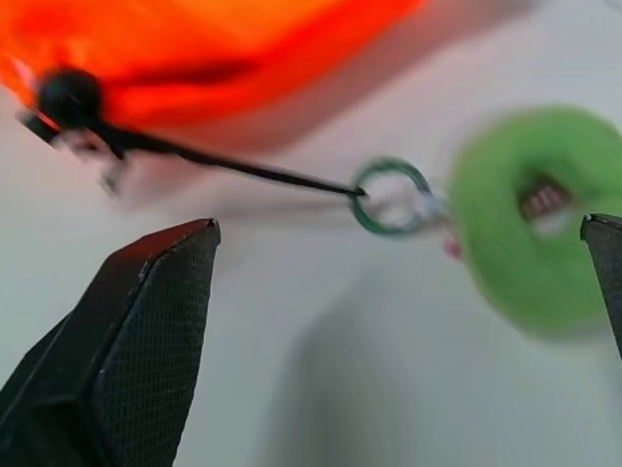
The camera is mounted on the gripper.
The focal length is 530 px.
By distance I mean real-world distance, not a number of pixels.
A straight line from the spot at (274, 181) to the spot at (449, 133) would be 7 centimetres long.
A straight line from the spot at (452, 232) to the spot at (303, 122) would be 6 centimetres long.
A straight line from the spot at (160, 312) to the spot at (471, 306) would be 9 centimetres long.
The spot at (471, 306) appears at a camera distance of 14 centimetres.
In this image, the depth of the spot at (452, 232) is roughly 16 centimetres.
Behind the spot at (160, 312), at a greater camera distance, sits the spot at (335, 340), by 6 centimetres.
